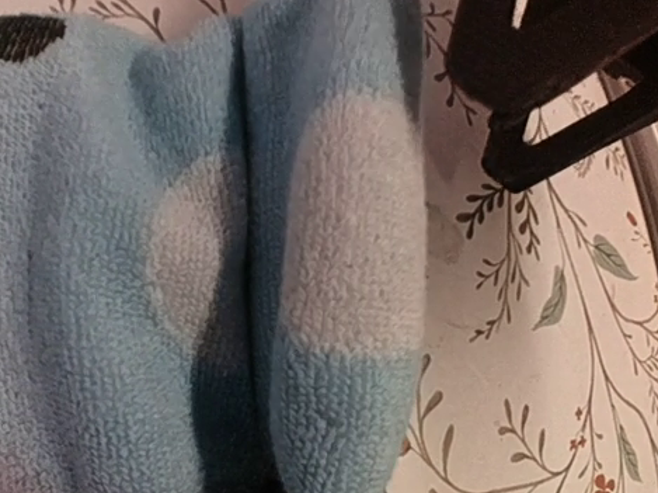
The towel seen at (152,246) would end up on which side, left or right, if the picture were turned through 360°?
Left
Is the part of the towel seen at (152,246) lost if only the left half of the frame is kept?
No
